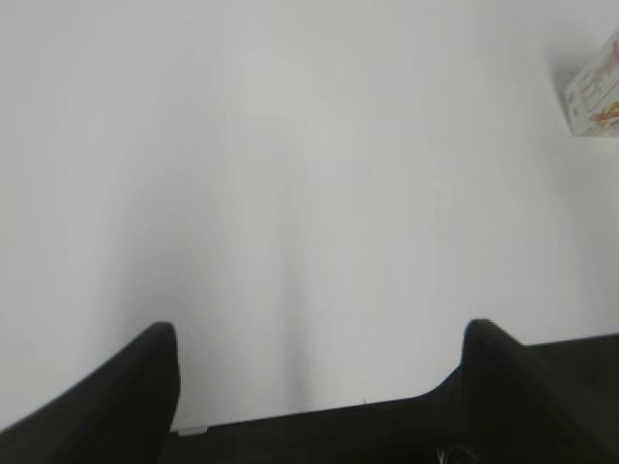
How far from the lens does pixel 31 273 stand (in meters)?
0.348

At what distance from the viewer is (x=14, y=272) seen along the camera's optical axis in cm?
34.7

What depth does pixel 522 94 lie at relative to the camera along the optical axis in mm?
440

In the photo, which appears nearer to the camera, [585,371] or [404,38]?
[585,371]

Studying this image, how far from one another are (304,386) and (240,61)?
0.280 m

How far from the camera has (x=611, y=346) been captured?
0.361 metres

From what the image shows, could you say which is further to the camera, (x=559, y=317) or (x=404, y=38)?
(x=404, y=38)

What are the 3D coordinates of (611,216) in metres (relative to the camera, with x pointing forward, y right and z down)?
(0.398, 0.250, 0.000)

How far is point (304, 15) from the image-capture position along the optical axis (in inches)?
17.81

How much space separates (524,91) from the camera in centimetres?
44.1

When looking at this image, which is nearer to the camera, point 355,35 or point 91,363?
point 91,363

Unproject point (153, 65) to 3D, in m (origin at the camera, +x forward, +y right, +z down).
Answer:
(0.419, -0.137, -0.132)

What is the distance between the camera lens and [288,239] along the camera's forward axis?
37.1 cm

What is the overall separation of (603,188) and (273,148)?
0.281 m

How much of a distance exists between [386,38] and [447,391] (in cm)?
31.7

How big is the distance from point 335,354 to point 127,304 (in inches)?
6.06

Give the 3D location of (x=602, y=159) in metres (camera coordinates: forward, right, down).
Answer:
(0.417, 0.254, -0.050)

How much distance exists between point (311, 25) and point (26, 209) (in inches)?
11.43

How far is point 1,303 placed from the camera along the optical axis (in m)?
0.339

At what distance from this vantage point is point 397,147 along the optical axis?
1.347 ft

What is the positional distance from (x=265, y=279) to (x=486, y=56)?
29.8 centimetres
